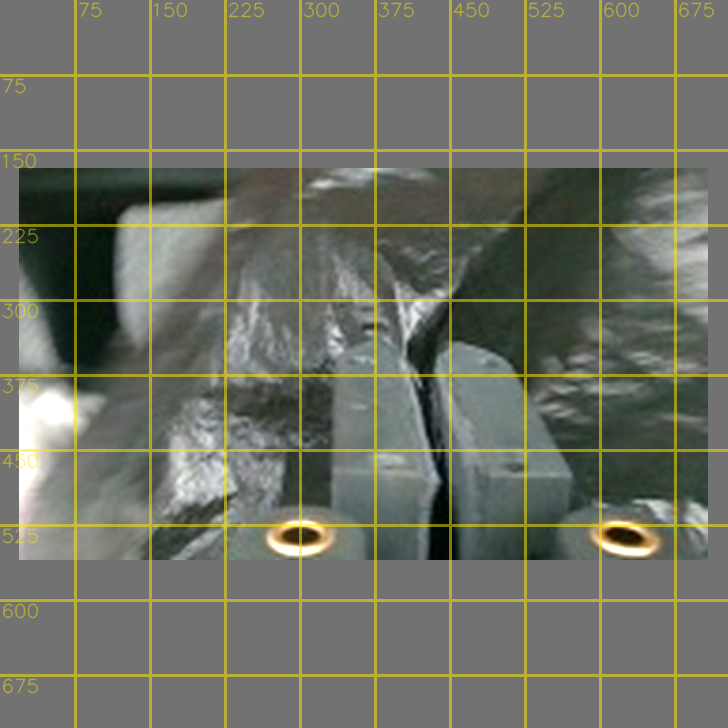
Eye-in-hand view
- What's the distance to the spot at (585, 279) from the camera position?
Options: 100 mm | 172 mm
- 172 mm
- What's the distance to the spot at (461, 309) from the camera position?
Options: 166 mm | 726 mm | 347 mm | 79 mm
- 166 mm
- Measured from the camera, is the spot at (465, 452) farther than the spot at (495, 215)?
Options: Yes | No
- No
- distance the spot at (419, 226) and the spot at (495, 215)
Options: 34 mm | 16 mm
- 16 mm
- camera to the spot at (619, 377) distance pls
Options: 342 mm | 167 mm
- 167 mm
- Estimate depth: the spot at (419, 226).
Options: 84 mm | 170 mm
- 170 mm
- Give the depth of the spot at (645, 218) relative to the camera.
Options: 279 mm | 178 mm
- 178 mm
